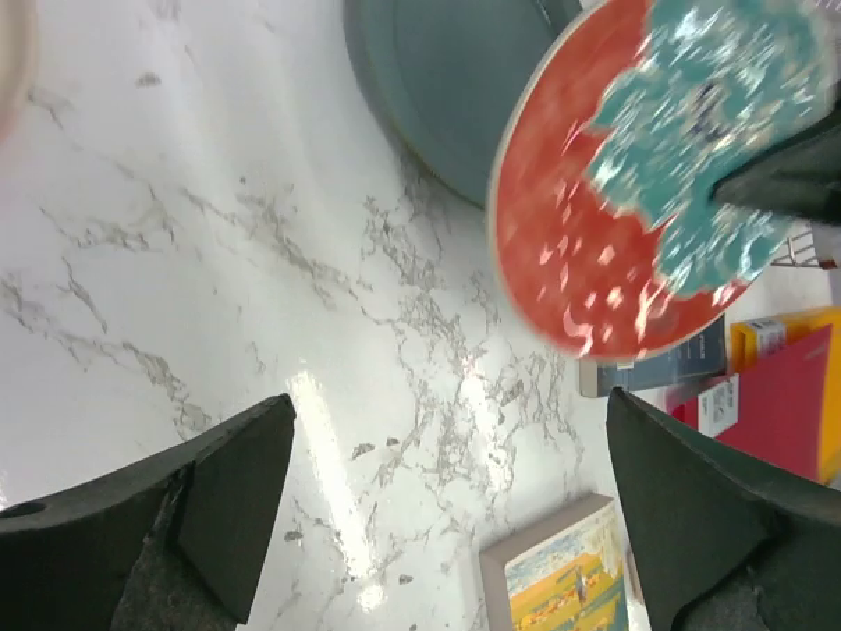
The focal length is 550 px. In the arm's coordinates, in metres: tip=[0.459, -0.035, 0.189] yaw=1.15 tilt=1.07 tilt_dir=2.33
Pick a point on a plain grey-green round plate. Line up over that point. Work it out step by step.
Plain grey-green round plate: at (432, 84)
Going straight down, the gripper lands at: (260, 388)
Gap right in the picture ≈ 0.109 m
Gap up in the picture ≈ 0.203 m
Picture right, in the arm's axes = (cos(yaw), sin(yaw)) = (cos(1.15), sin(1.15)) = (0.408, 0.913)
Picture up, in the arm's axes = (-sin(yaw), cos(yaw)) = (-0.913, 0.408)
Move = gap right × picture right + gap up × picture up = 0.109 × (0.408, 0.913) + 0.203 × (-0.913, 0.408) = (-0.141, 0.182) m
New position = tip + move = (0.459, -0.035) + (-0.141, 0.182) = (0.318, 0.147) m
Distance to move = √((-0.141)² + 0.182²) = 0.230 m
Lined up already (within 0.02 m)? 0.230 ≥ 0.02, so no
